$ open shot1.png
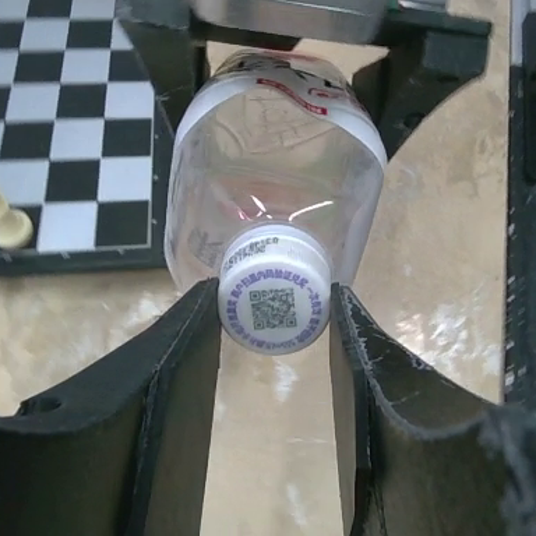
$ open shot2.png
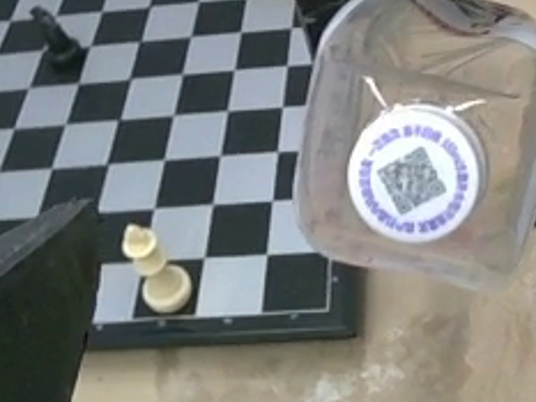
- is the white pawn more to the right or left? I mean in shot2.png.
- Left.
